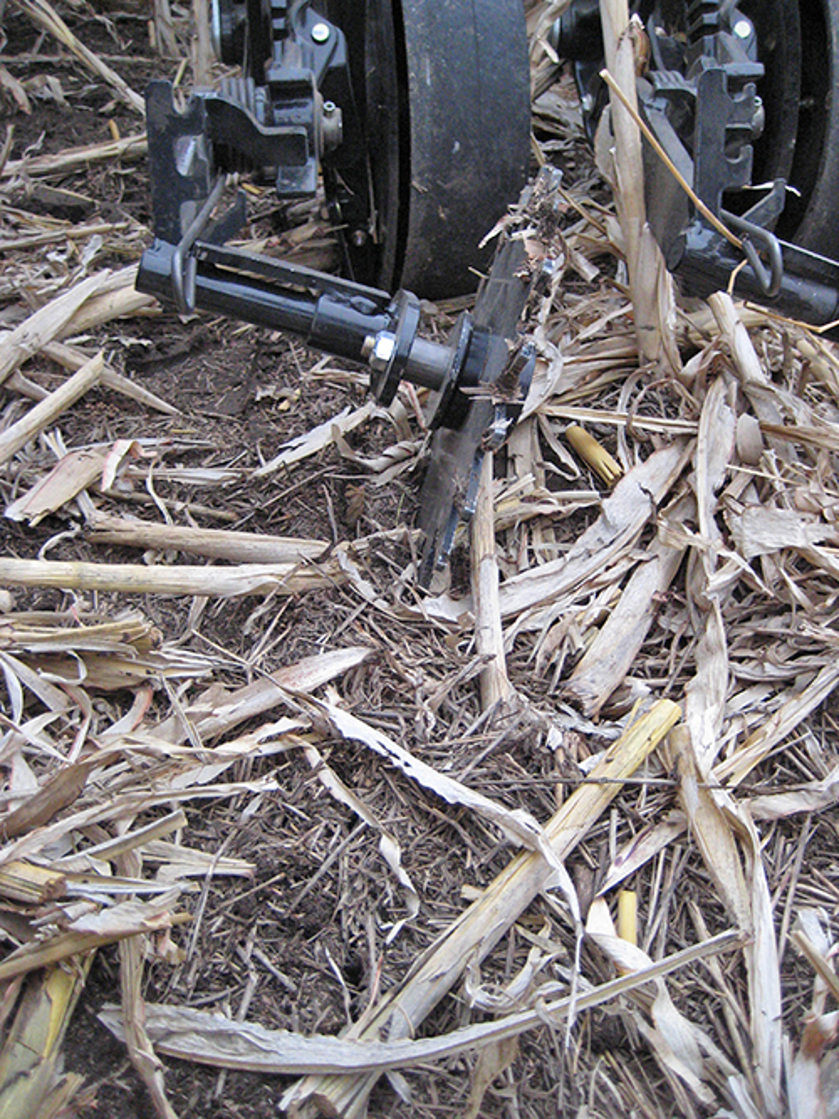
Please verify whether the lens is less than 160 centimetres from the metal clamp located at column 185, row 252. Return a boolean. True
What's the range from the camera to the point at column 229, row 452, in cm? Digits only. 132.1
Distance from camera: which is greater, the point at column 702, row 681 or the point at column 126, row 945? point at column 702, row 681
